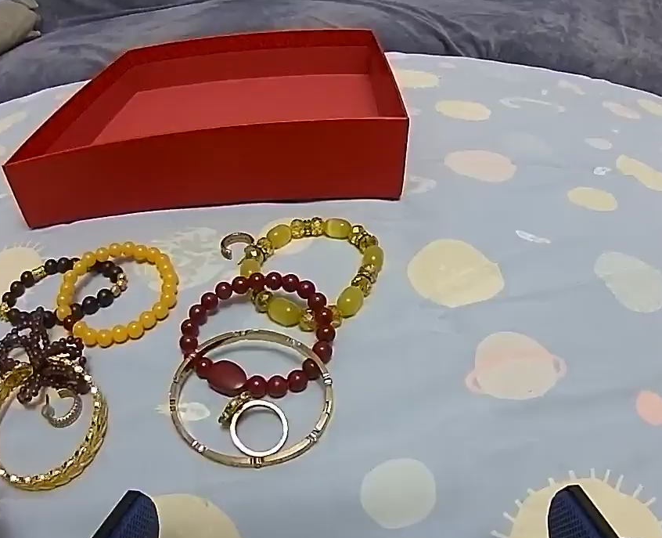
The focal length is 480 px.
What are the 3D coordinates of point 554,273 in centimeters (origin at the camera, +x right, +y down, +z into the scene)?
(11.3, -0.1, 22.9)

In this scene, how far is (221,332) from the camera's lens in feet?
0.668

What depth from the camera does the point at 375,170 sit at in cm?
26.4

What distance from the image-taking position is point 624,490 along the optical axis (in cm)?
13.9

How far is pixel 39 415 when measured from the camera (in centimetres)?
17.0

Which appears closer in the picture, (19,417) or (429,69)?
(19,417)

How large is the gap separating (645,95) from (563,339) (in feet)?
1.716

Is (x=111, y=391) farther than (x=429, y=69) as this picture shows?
No

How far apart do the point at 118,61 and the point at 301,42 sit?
0.173 meters

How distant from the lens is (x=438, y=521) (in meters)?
0.137

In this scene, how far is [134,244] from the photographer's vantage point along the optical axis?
9.38 inches

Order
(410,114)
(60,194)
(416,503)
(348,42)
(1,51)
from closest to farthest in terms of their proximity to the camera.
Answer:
1. (416,503)
2. (60,194)
3. (410,114)
4. (348,42)
5. (1,51)

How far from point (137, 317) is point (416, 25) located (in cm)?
91.8

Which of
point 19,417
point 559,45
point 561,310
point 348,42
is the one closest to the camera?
point 19,417

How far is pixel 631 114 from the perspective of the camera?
44.0 cm

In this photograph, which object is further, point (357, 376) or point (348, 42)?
point (348, 42)

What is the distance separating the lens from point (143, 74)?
0.440 m

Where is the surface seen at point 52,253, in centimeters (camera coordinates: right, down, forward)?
(-16.4, -1.6, 25.3)

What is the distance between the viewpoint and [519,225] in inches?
10.28

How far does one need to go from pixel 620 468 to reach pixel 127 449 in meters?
0.186

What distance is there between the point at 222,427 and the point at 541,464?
117mm

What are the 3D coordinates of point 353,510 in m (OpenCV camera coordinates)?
(0.007, 0.077, 0.141)

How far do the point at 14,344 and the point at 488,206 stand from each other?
267 millimetres
